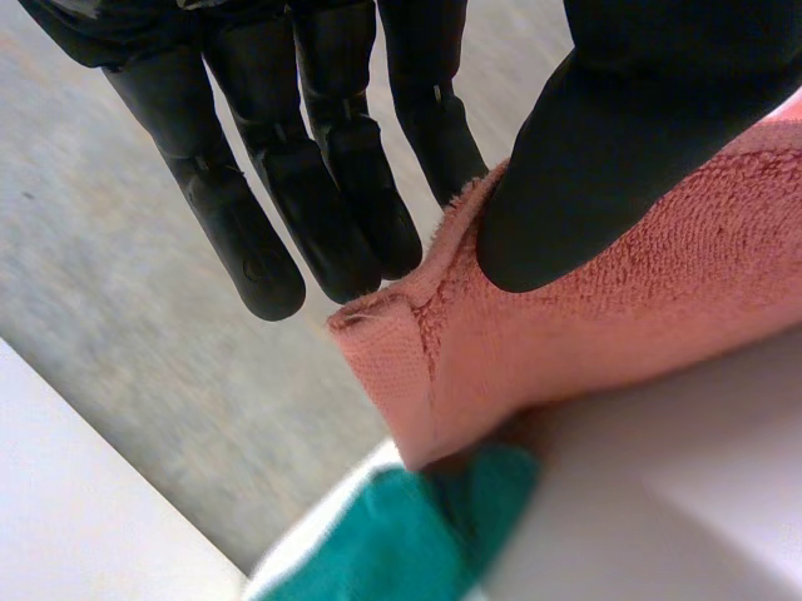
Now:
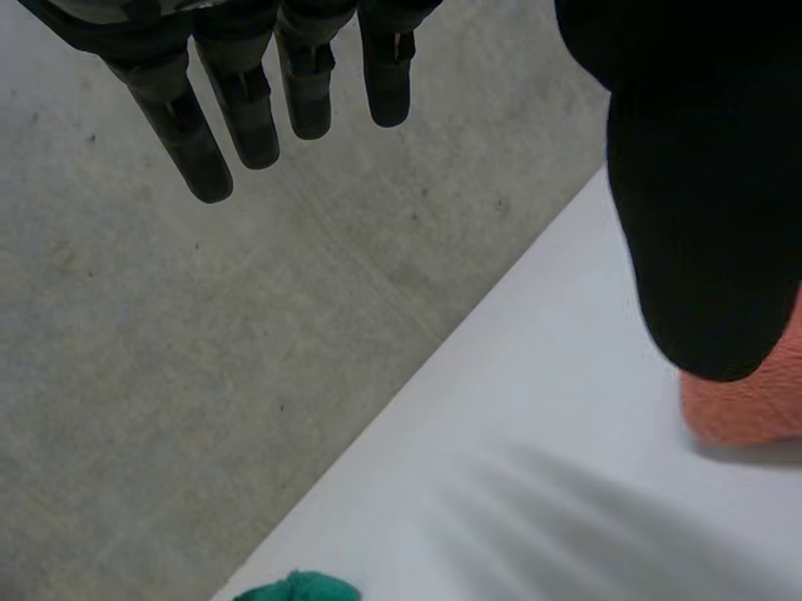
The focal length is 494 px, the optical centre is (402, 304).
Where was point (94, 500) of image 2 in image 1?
[224, 375]
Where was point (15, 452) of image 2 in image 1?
[154, 318]
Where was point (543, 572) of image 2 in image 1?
out of view
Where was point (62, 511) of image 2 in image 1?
[194, 382]
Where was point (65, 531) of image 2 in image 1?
[197, 402]
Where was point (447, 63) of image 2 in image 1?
out of view
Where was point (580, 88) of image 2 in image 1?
out of view
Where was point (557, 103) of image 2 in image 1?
out of view
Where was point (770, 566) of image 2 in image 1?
out of view
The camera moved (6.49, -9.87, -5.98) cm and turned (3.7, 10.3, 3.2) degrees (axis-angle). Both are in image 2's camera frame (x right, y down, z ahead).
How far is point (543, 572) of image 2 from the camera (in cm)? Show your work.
Same point in image 1: out of view, so can't triangulate
Depth by eye ~ 25.4 cm
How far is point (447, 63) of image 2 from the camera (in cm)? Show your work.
Same point in image 1: out of view, so can't triangulate
Depth by eye ~ 70.9 cm
